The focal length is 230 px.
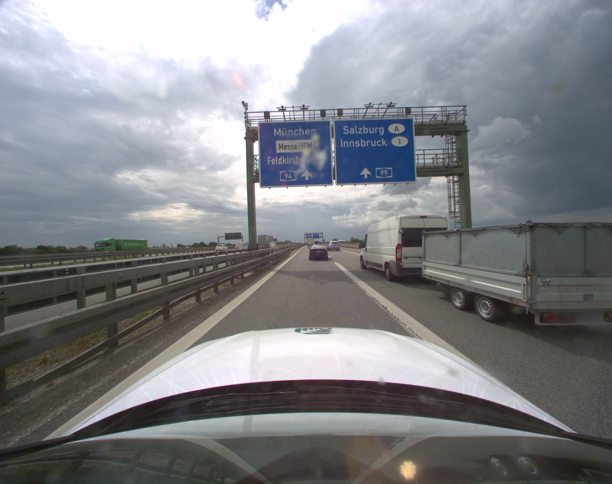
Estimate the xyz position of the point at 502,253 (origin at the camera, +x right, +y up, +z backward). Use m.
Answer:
(3.26, -0.21, -3.90)

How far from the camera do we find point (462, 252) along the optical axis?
4.85 metres

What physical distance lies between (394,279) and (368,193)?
8.22 metres

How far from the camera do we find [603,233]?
2.92 m

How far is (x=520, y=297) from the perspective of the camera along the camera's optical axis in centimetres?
353

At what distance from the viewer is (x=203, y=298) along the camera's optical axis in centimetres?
660

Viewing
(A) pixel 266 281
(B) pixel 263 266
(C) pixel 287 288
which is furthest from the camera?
(B) pixel 263 266

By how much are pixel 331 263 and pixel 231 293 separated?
980cm

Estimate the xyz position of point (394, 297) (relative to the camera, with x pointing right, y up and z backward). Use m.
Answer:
(2.28, -1.53, -6.24)

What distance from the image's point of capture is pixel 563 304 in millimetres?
2955

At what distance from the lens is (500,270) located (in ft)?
12.8

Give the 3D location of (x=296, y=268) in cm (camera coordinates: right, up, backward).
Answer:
(-81, -161, -1327)

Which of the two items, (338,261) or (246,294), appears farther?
(338,261)

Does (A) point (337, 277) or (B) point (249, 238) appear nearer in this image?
(A) point (337, 277)

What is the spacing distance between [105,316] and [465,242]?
6324 millimetres

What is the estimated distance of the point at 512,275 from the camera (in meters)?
3.65

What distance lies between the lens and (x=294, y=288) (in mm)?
7682

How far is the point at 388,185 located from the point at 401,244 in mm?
8509

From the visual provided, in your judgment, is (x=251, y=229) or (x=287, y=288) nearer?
(x=287, y=288)

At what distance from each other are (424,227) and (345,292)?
2935 mm

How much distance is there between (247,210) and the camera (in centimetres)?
1513

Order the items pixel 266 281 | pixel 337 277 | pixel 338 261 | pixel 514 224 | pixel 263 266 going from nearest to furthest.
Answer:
pixel 514 224 < pixel 266 281 < pixel 337 277 < pixel 263 266 < pixel 338 261

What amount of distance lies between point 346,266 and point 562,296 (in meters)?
11.5
